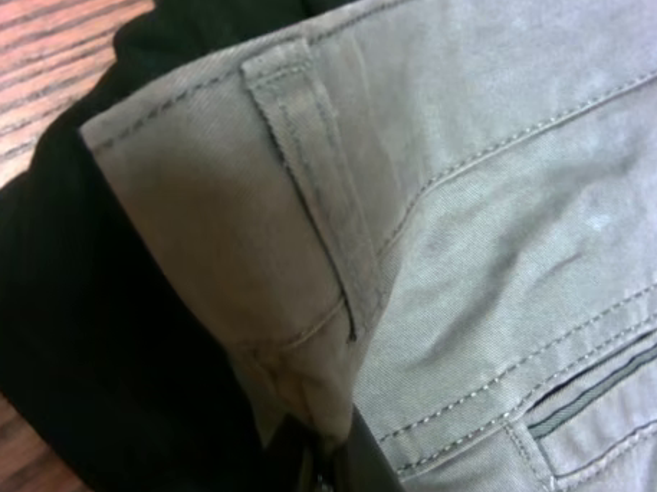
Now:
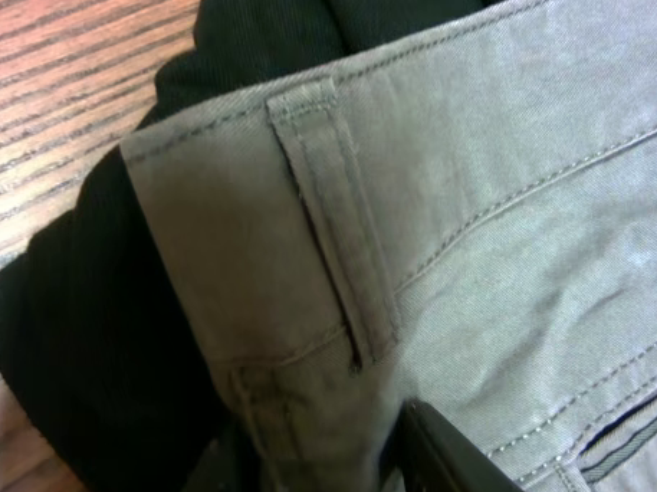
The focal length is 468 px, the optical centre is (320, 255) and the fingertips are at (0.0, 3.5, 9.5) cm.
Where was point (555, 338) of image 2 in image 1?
[511, 301]
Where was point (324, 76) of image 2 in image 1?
[296, 37]
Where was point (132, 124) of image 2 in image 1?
[92, 86]
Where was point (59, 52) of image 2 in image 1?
[13, 12]
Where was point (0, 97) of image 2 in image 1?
out of view
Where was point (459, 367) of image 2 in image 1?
[412, 328]
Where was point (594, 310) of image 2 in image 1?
[551, 272]
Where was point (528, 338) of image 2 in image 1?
[483, 301]
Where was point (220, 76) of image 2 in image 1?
[179, 38]
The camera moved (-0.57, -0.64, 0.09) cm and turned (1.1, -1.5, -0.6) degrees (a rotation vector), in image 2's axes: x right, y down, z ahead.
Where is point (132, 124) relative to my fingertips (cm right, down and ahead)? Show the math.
In image 1: (92, 86)
Lens distortion: small
Without the rotation = (92, 86) rotated by (-1.1, 1.5, 0.6) degrees = (110, 96)
Shift in y = 96 - 124 = -28 px
Pixels from centre = 96 - 255 = -159 px
Depth = (focal length * move down - pixels from centre * move ahead) / shift = (468 * (-0.64) - (-159) * 0.09) / (-28) = (-299.52 - (-14.31)) / (-28) = -285.21 / (-28) = 10.2 cm
Right of the camera = (x - centre x) * depth / focal length = (132 - 320) * 10.2 / 468 = -4.1 cm
Down from the camera = (y - centre y) * depth / focal length = (124 - 255) * 10.2 / 468 = -2.9 cm
From the fingertips = (right, down, depth) - fingertips = (-4.1, -2.9, 10.2) - (0.0, 3.5, 9.5) = (-4.1, -6.4, 0.7) cm
Is that point where the fingertips would close? no
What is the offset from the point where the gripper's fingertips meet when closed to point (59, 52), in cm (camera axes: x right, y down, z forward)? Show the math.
In image 1: (13, 12)
Lens distortion: small
Without the rotation = (13, 12) rotated by (-1.1, 1.5, 0.6) degrees = (35, 24)
Shift in y = 24 - 52 = -28 px
Pixels from centre = 24 - 255 = -231 px
Depth = (focal length * move down - pixels from centre * move ahead) / shift = (468 * (-0.64) - (-231) * 0.09) / (-28) = (-299.52 - (-20.79)) / (-28) = -278.73 / (-28) = 10.0 cm
Right of the camera = (x - centre x) * depth / focal length = (59 - 320) * 10.0 / 468 = -5.6 cm
Down from the camera = (y - centre y) * depth / focal length = (52 - 255) * 10.0 / 468 = -4.3 cm
From the fingertips = (right, down, depth) - fingertips = (-5.6, -4.3, 10.0) - (0.0, 3.5, 9.5) = (-5.6, -7.8, 0.5) cm
Is that point where the fingertips would close? no
